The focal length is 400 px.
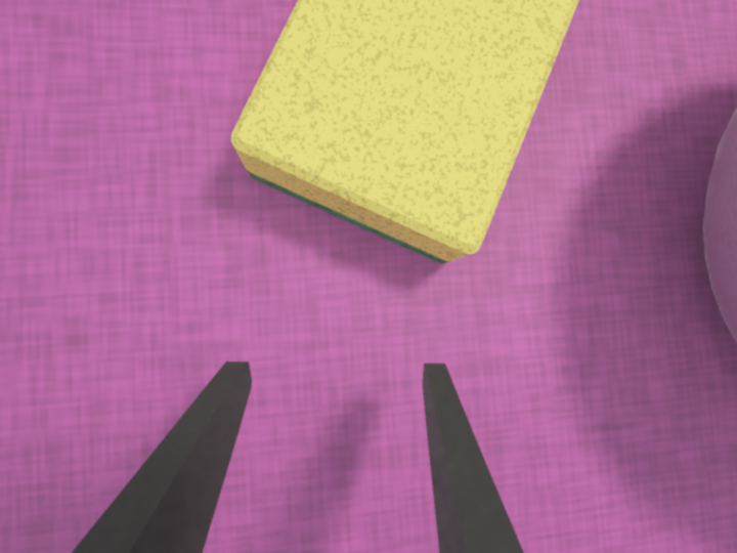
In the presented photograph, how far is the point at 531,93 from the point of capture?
0.366 ft

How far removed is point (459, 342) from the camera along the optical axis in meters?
0.131

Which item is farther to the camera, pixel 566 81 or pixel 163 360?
pixel 566 81

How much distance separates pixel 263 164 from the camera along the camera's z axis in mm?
106

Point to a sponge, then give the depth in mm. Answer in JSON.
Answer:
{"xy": [401, 112], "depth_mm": 107}

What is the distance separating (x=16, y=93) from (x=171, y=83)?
1.75 inches

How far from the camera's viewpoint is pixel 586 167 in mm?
141

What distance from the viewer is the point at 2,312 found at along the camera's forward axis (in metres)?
0.116

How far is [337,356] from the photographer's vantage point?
0.126 m

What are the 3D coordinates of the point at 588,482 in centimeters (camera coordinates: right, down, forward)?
(7.2, 6.8, 13.3)

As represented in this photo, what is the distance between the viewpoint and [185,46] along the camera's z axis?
12.8 centimetres

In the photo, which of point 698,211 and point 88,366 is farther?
point 698,211

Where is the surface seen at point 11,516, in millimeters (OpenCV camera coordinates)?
(-99, 67, 113)

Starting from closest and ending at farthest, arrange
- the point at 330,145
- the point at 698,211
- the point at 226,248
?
the point at 330,145 → the point at 226,248 → the point at 698,211

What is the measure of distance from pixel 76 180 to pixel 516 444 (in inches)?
6.29

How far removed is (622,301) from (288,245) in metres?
0.115

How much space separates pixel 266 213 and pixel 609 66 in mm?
133

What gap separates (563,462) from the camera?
13.2cm
